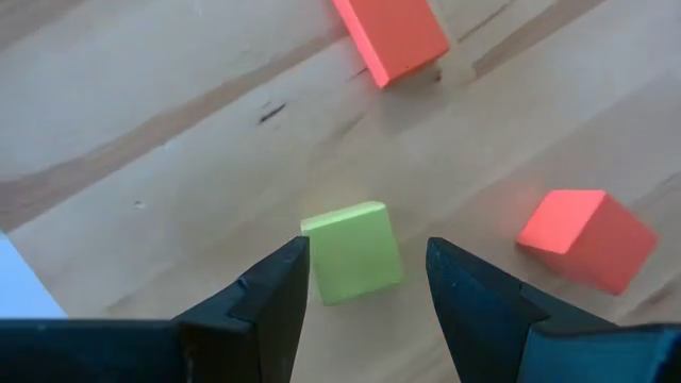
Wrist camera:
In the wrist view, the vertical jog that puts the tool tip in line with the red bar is 7 cm up.
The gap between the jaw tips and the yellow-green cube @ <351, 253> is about 1 cm.
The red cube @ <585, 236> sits 8 cm from the gripper's fingertips.
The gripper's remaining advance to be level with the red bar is 5 cm.
